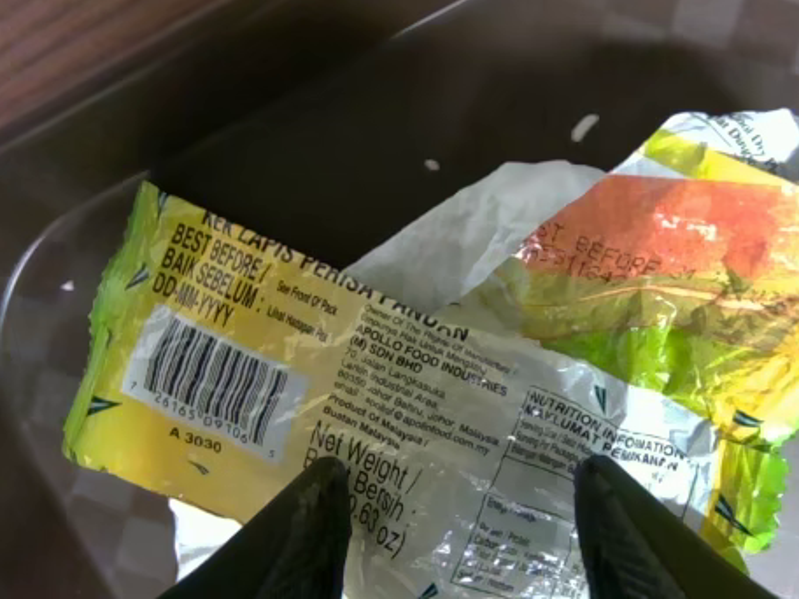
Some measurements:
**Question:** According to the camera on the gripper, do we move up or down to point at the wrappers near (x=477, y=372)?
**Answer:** Up.

